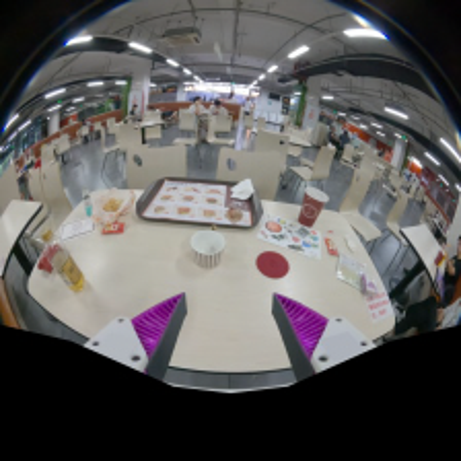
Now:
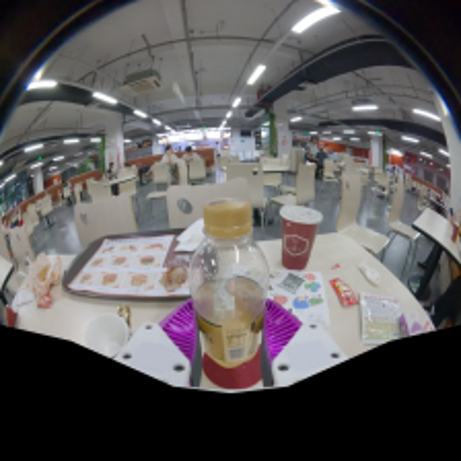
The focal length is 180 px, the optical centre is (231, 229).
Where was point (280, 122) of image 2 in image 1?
[311, 96]
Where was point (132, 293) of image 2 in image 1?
[207, 221]
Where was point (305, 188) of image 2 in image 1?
[322, 167]
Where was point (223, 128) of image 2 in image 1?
[252, 87]
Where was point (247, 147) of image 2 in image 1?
[273, 109]
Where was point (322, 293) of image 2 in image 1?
[319, 243]
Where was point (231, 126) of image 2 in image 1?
[261, 87]
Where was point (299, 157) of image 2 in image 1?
[322, 133]
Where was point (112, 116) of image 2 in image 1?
[141, 62]
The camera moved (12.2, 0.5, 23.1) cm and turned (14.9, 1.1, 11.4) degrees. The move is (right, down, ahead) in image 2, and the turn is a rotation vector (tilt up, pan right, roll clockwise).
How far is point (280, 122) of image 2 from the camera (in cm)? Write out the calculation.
Same point in image 1: (311, 96)
Lens distortion: too large to triangulate
Depth by eye ≈ 550.0 cm
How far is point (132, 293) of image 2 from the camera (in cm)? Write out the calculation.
Same point in image 1: (207, 221)
Lens distortion: too large to triangulate
Depth by eye ≈ 30.2 cm
